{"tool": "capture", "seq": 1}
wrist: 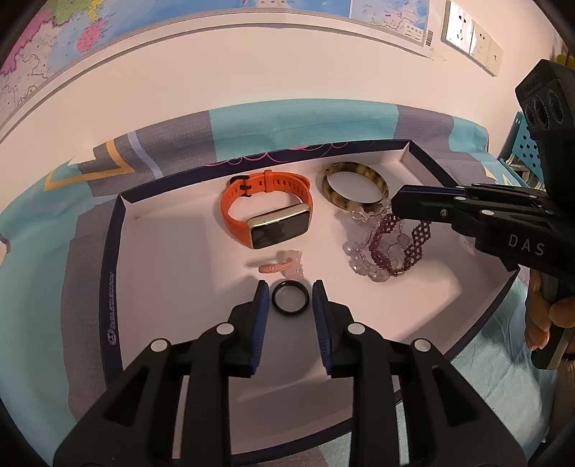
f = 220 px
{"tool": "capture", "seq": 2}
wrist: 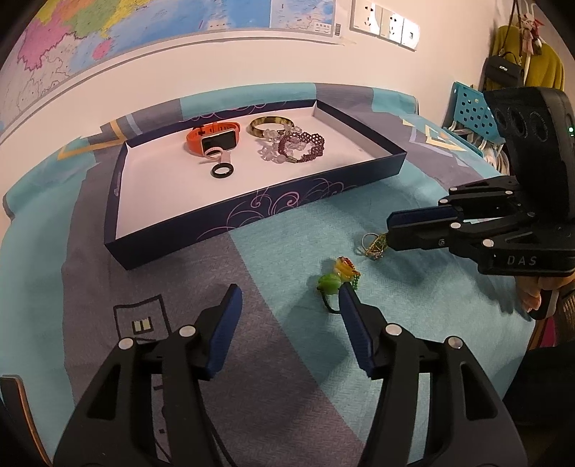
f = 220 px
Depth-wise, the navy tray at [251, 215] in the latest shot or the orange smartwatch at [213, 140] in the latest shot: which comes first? navy tray
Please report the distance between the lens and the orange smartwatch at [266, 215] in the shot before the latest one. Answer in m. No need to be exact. 0.13
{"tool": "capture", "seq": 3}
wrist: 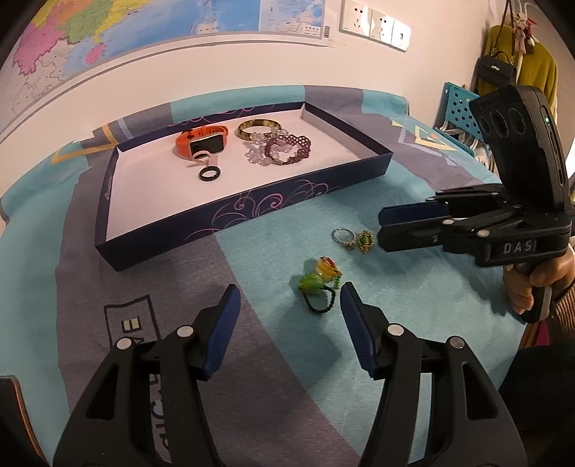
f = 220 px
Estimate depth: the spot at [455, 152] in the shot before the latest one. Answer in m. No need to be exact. 0.32
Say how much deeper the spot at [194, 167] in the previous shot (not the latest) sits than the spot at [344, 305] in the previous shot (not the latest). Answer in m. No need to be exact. 0.11
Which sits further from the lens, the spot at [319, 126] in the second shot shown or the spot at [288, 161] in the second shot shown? spot at [319, 126] in the second shot shown
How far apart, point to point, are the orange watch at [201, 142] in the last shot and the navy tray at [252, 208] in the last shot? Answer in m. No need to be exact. 0.12
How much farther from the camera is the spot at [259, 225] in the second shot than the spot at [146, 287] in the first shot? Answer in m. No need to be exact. 0.05
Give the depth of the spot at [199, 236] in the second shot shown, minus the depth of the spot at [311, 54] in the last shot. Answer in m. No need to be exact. -0.18
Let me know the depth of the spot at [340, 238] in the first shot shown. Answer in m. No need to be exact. 0.16
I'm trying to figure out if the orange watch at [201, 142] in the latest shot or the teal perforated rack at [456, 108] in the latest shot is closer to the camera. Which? orange watch
